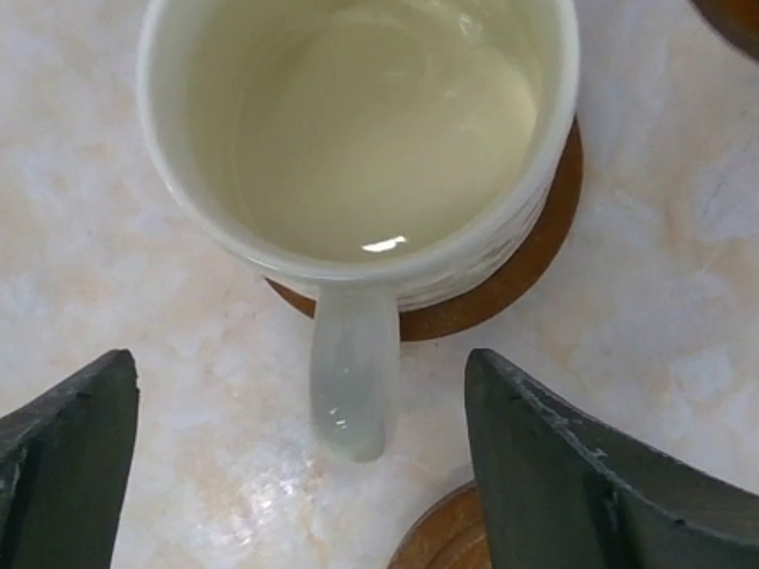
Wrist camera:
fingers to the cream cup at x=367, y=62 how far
About 9.1 cm.
